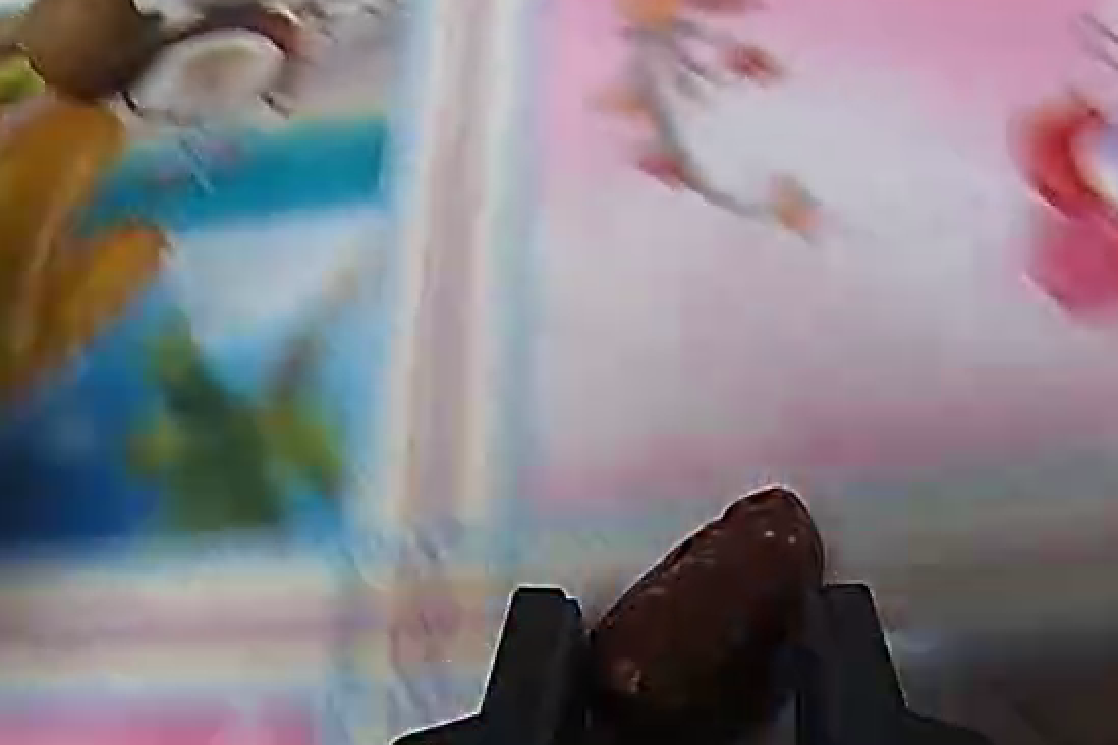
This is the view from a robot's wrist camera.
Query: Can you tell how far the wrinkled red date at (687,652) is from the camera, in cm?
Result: 12.0 cm.
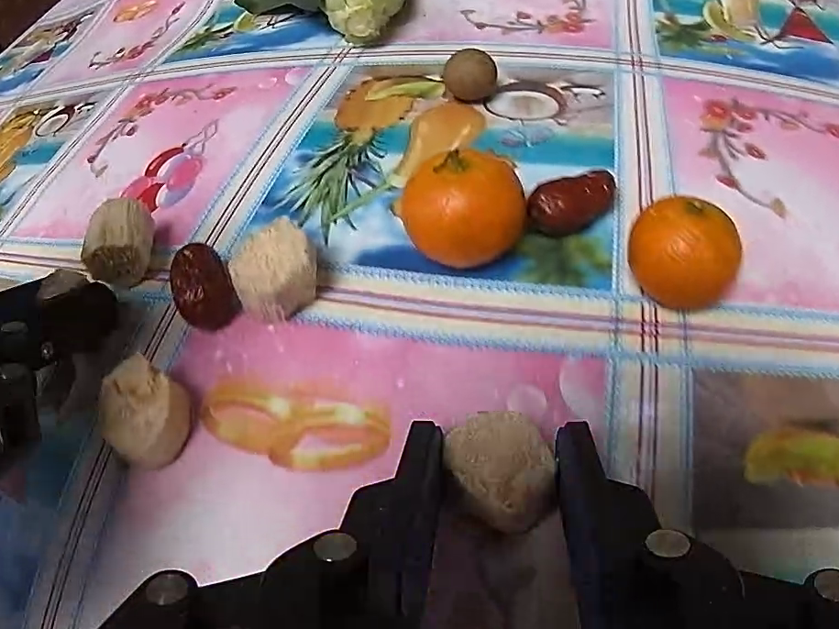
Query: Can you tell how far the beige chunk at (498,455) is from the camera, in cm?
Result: 11.2 cm.
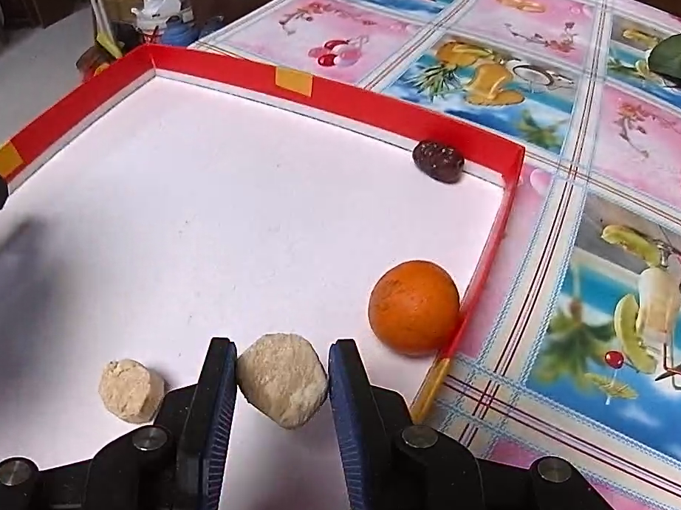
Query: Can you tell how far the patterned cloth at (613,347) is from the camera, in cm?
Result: 15.0 cm.
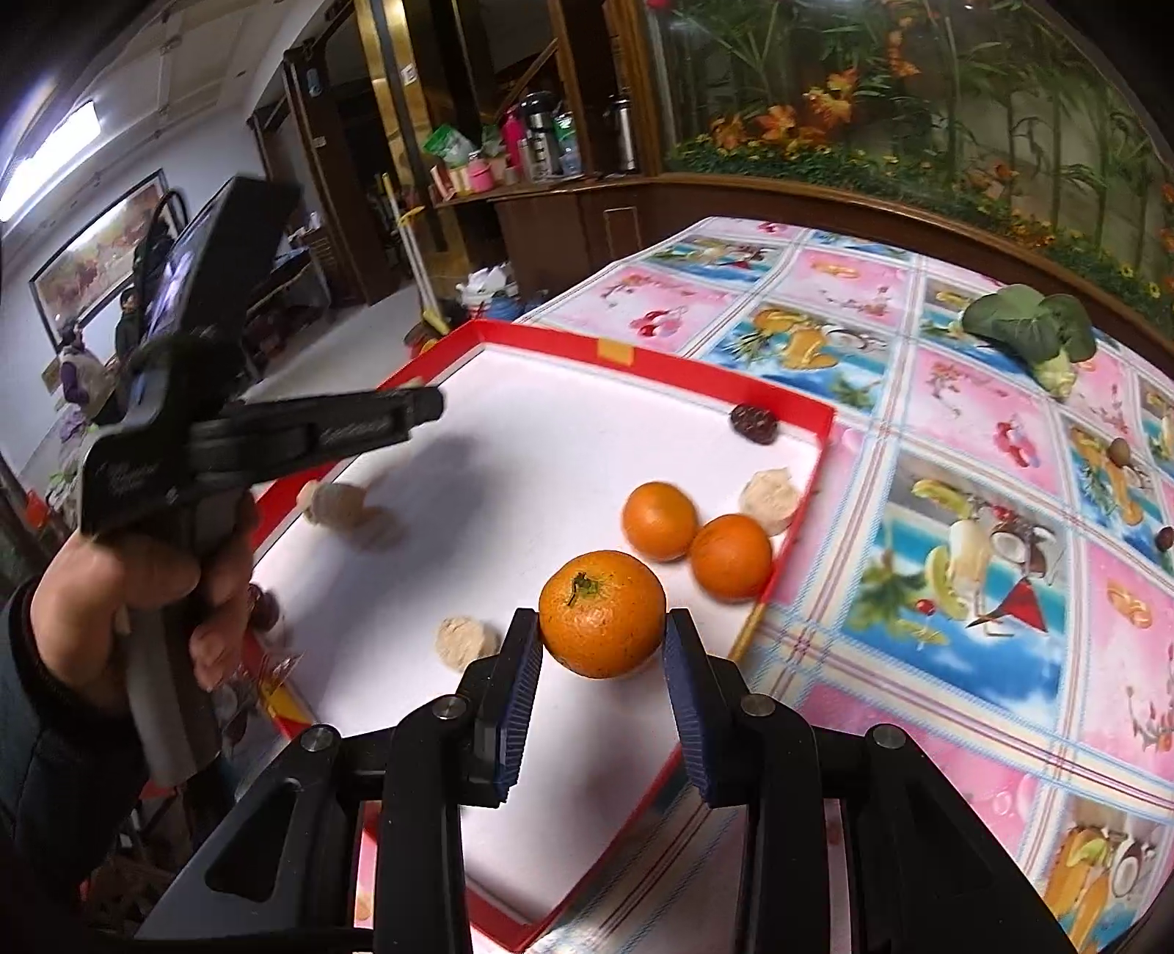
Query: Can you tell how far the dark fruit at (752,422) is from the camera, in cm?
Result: 22.4 cm.
